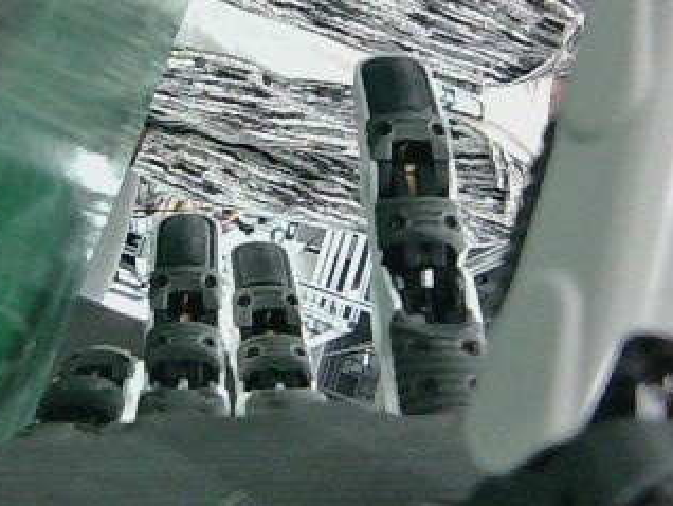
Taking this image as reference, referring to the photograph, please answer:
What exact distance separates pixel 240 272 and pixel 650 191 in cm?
18.8

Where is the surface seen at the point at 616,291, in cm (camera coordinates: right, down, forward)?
(2.1, 0.3, 8.0)

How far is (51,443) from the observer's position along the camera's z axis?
0.104 m

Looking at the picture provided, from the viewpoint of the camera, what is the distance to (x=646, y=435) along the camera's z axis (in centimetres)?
8.1

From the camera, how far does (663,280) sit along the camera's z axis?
0.080 meters

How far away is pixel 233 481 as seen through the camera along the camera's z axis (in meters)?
0.098

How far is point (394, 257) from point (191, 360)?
0.056 m

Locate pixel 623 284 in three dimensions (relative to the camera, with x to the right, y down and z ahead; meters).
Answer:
(0.022, 0.002, 0.080)

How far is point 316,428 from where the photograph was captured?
107mm

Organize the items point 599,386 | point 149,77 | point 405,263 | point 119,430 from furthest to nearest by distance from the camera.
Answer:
point 149,77 > point 405,263 > point 119,430 > point 599,386

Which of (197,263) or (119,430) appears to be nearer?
(119,430)

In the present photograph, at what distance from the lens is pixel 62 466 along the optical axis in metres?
0.100

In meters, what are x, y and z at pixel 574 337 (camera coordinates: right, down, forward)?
(0.018, 0.006, 0.081)

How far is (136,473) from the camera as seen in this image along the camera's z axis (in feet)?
0.324

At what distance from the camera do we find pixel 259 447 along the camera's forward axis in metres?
0.103

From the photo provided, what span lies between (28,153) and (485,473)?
0.303ft

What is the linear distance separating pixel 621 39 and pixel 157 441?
0.197 feet

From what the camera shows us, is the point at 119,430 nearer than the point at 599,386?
No

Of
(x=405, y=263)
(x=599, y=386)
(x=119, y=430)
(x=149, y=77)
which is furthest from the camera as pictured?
(x=149, y=77)

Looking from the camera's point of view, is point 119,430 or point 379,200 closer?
point 119,430

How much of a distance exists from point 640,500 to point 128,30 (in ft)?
0.556

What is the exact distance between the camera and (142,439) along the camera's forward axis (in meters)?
0.104

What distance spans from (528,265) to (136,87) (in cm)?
20.8
